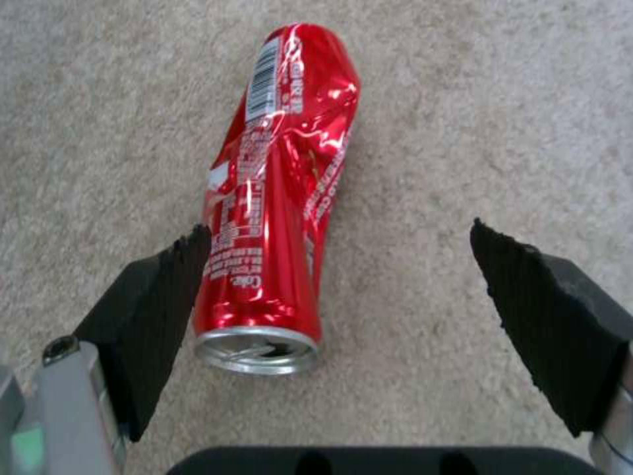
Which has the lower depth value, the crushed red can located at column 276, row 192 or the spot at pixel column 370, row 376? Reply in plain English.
the crushed red can located at column 276, row 192
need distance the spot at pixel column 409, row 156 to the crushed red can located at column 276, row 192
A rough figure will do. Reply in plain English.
It comes to 0.10 m.
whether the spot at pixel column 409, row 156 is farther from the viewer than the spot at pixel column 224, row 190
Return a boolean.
True
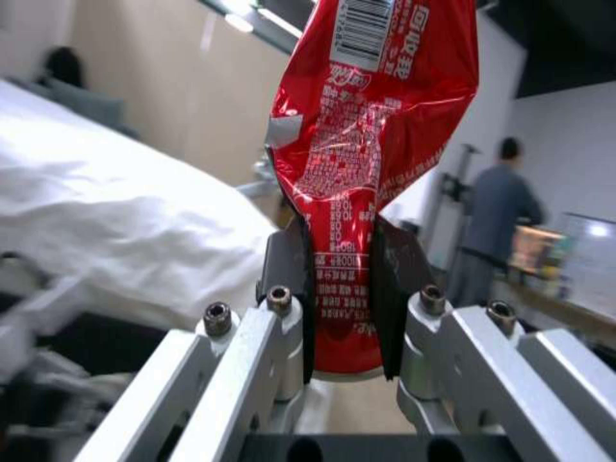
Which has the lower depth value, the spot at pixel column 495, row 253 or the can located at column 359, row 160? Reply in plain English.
the can located at column 359, row 160
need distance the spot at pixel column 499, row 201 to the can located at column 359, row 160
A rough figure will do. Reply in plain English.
It comes to 2.99 m.
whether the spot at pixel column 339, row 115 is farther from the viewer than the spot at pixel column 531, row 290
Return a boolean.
False
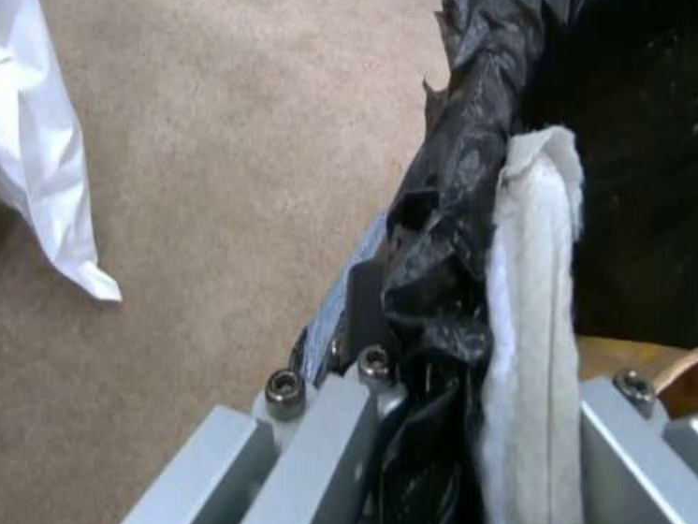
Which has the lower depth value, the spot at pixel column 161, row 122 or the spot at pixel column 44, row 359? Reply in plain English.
the spot at pixel column 44, row 359
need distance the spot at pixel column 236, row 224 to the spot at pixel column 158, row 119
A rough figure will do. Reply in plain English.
It comes to 0.20 m.
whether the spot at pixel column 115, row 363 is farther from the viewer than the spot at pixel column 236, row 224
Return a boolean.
False
